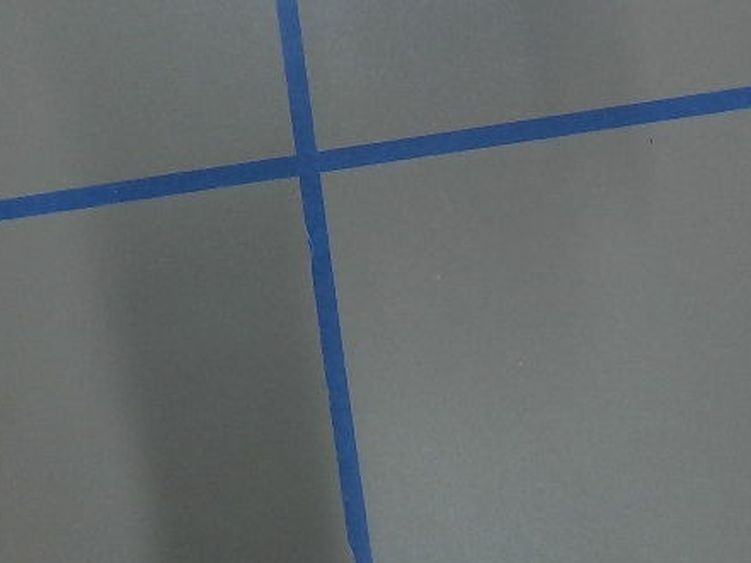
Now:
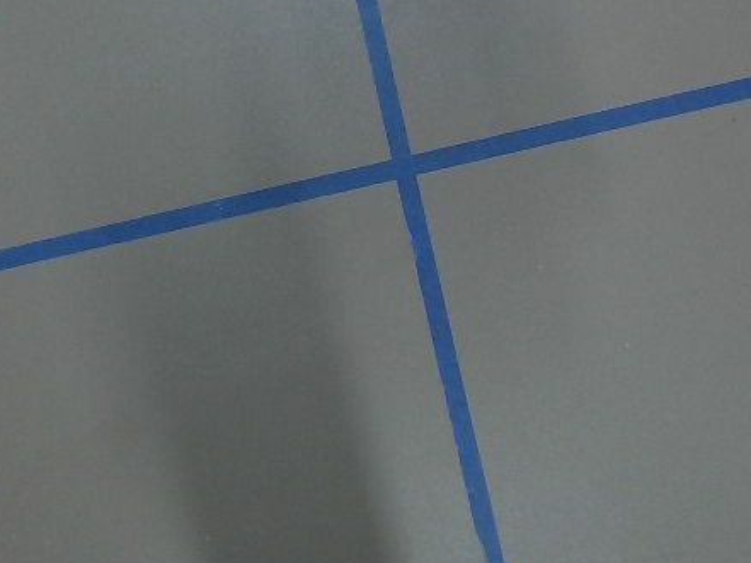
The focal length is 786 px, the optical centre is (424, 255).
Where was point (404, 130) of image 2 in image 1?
[311, 126]
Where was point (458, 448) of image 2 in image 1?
[338, 455]
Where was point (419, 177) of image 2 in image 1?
[323, 175]
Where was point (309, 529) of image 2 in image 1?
[180, 524]
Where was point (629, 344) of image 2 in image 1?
[521, 365]
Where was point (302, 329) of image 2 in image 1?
[190, 320]
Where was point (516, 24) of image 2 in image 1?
[436, 26]
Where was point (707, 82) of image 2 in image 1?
[626, 103]
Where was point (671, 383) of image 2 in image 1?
[560, 408]
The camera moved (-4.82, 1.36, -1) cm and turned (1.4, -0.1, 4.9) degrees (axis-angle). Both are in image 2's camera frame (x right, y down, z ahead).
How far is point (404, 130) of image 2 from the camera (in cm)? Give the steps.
Same point in image 1: (311, 126)
Lens distortion: small
Corrected for the turn = (311, 126) rotated by (-1.4, 0.1, -4.9) degrees = (303, 156)
Shift in x = 303 − 404 = -101 px
Pixels from centre = 303 − 424 = -121 px
Depth = (focal length × move right − pixels from centre × move ahead) / shift = (786 × (-4.82) − (-121) × (-1)) / (-101) = (-3788.52 − 121) / (-101) = -3909.52 / (-101) = 38.7 cm
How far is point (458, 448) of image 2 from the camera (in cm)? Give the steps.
Same point in image 1: (338, 455)
Lens distortion: small
Corrected for the turn = (338, 455) rotated by (-1.4, 0.1, -4.9) degrees = (357, 482)
Shift in x = 357 − 458 = -101 px
Pixels from centre = 357 − 424 = -67 px
Depth = (focal length × move right − pixels from centre × move ahead) / shift = (786 × (-4.82) − (-67) × (-1)) / (-101) = (-3788.52 − 67) / (-101) = -3855.52 / (-101) = 38.2 cm
